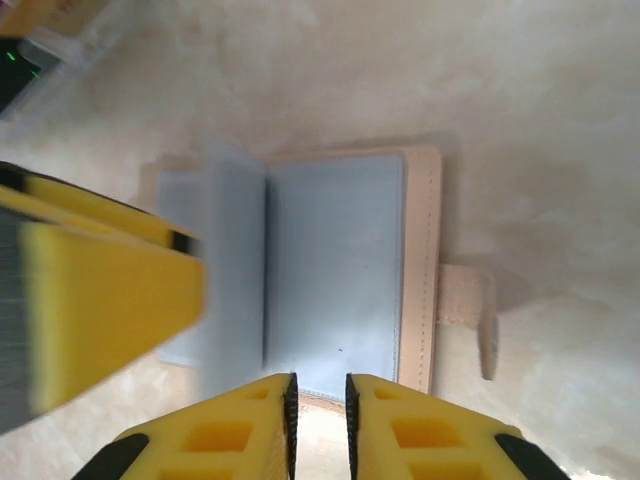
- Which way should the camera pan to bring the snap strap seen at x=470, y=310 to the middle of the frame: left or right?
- right
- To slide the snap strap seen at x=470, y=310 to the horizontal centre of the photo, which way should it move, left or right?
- left
